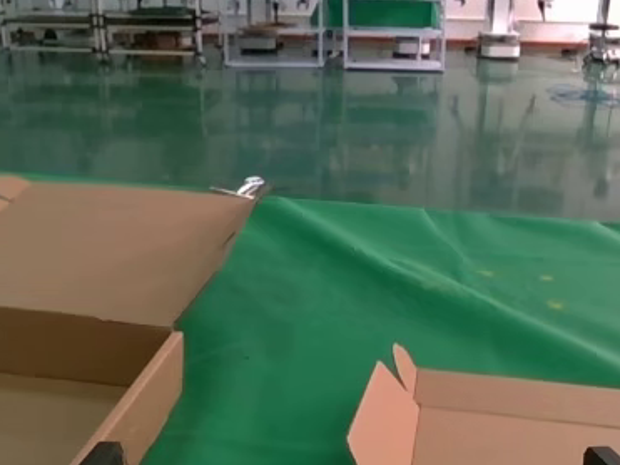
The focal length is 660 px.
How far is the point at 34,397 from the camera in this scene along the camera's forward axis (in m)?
0.48

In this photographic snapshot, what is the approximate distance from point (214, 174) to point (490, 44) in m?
3.27

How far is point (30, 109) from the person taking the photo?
12.731 feet

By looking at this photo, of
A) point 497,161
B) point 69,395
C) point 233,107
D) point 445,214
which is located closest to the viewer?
point 69,395

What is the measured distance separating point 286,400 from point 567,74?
5.01 meters

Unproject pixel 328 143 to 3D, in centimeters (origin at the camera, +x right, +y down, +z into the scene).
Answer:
(9.8, -46.9, 340.7)

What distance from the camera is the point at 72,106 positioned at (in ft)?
13.05

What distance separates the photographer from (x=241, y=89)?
4.41 metres

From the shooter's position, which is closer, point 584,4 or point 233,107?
point 233,107

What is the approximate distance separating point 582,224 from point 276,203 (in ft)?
1.21

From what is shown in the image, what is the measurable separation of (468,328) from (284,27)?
15.814 feet

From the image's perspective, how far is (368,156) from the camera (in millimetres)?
3215

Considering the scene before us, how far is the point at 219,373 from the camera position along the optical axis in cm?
50.8

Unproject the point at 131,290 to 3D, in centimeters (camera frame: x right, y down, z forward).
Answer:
(-13.6, 4.4, 51.0)

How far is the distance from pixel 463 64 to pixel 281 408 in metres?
5.08

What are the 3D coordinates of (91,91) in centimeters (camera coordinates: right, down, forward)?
(-144.8, -93.8, 433.6)

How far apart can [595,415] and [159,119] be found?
3561 mm

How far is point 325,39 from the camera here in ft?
17.09

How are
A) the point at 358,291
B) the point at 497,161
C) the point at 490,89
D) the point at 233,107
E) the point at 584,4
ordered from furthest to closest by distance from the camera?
the point at 584,4, the point at 490,89, the point at 233,107, the point at 497,161, the point at 358,291

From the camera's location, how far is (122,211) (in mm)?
609

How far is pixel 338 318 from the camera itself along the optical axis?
1.921 ft

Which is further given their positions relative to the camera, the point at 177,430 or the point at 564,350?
the point at 564,350

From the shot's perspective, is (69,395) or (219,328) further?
(219,328)
